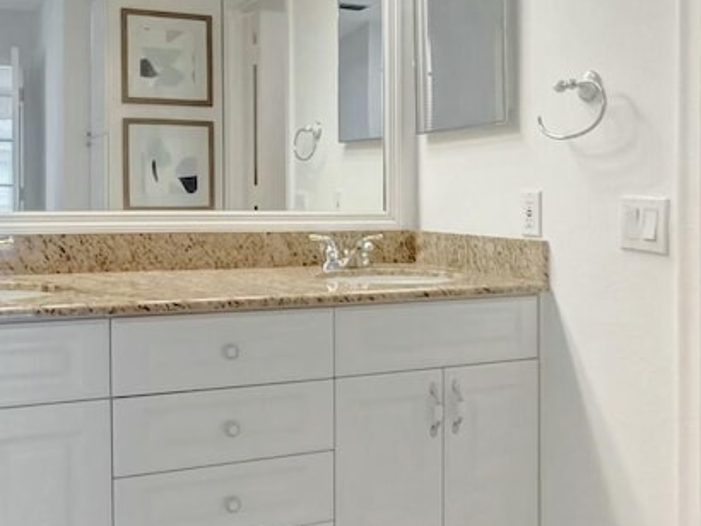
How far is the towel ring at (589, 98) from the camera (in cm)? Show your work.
Edges: (572, 75), (572, 142)
Physical size ≈ 14.6 cm
Size in pixels = 142 − 75 = 67 px
Focal length ≈ 790 px
Distance from the camera = focal length × physical size ÷ size in pixels = 790 × 14.6 ÷ 67 = 172.1 cm
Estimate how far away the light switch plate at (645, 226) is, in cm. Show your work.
Edges: (645, 197), (645, 254)
Physical size ≈ 11.4 cm
Size in pixels = 254 − 197 = 57 px
Distance from the camera = focal length × physical size ÷ size in pixels = 790 × 11.4 ÷ 57 = 158.0 cm
